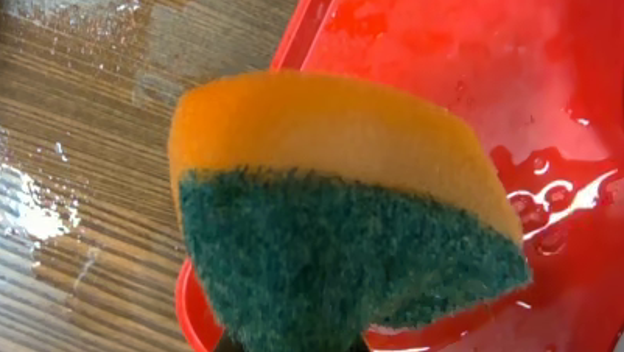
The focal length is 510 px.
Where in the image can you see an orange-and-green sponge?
(340,215)

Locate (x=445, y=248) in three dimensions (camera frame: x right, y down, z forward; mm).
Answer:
(18, 10, 70)

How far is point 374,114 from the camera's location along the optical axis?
69 mm

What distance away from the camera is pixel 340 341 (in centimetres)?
7.1

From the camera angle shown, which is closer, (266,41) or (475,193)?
(475,193)

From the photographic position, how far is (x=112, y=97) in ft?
0.694

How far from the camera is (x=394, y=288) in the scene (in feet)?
0.224

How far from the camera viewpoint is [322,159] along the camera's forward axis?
0.064 metres

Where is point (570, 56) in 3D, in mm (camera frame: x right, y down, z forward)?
(115, -53, 225)

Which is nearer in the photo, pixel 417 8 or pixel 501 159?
pixel 417 8

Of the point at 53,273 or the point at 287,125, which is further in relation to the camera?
the point at 53,273

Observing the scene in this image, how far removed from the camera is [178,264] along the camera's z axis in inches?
9.51

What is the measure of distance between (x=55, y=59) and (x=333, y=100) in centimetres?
17.8

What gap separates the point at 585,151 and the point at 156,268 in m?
0.211

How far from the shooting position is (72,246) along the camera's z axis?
233 mm

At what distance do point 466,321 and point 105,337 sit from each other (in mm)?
182

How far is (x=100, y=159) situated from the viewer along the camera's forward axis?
0.220 metres

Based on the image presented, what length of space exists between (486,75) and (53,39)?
18.6 cm
